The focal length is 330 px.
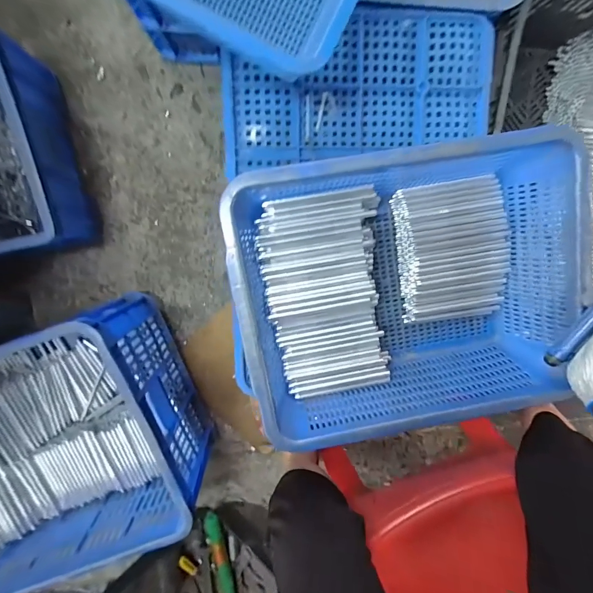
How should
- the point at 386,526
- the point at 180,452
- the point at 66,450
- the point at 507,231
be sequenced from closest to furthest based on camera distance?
the point at 507,231 → the point at 386,526 → the point at 180,452 → the point at 66,450

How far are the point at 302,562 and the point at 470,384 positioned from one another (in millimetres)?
320

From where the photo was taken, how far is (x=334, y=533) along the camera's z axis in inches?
15.38

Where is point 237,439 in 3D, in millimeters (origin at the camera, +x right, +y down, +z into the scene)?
(-148, 359, 840)

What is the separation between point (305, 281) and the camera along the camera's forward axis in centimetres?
47.0

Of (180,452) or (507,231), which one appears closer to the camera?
(507,231)

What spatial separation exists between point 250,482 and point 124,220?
72.4 cm

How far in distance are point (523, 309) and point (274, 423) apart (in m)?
0.410

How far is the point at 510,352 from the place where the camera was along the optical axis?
52.9 cm

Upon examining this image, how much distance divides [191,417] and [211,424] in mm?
79

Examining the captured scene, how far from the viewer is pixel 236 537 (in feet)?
2.819

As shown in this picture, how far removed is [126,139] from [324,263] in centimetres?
53.9

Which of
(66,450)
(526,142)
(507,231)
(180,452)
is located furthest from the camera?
(66,450)

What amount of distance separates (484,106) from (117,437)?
92.1 centimetres

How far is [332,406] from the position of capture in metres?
0.479

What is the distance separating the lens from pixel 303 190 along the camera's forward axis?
46.3 cm

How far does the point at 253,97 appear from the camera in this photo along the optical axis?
473 millimetres

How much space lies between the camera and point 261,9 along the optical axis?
0.439m

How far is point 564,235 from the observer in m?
0.423

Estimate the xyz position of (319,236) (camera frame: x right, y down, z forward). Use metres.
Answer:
(0.031, -0.084, 0.462)

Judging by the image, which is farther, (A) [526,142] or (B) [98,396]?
(B) [98,396]

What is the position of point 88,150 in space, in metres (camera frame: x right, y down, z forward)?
(-0.438, -0.308, 0.686)

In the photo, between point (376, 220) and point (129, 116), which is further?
point (129, 116)
